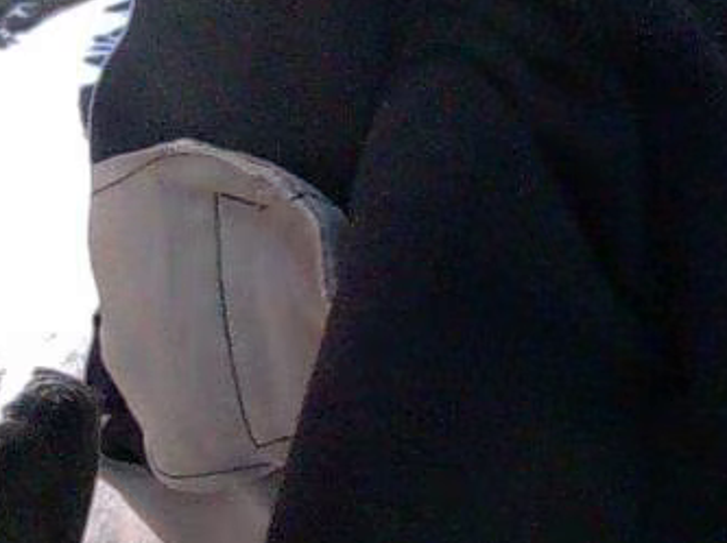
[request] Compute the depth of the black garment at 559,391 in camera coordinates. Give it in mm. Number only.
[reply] 103
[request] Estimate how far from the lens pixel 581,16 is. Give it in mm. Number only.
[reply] 117
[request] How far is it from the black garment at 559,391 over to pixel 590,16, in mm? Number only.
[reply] 49
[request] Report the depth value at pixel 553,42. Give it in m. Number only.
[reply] 0.117
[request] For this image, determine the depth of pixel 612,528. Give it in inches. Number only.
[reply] 3.8
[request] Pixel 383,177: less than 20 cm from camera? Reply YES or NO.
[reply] YES
